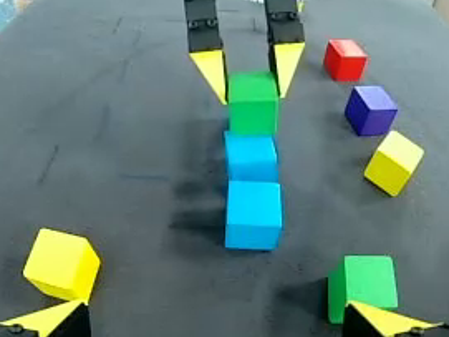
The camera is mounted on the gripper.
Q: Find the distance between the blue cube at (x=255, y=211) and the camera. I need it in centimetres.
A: 19.4 cm
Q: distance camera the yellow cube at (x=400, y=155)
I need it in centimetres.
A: 22.3 cm
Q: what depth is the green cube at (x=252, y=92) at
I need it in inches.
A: 8.4 in
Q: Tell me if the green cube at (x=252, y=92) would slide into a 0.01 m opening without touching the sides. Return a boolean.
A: False
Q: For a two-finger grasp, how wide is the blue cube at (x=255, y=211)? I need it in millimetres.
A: 30 mm
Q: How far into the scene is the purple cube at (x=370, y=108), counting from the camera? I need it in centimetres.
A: 25.2 cm
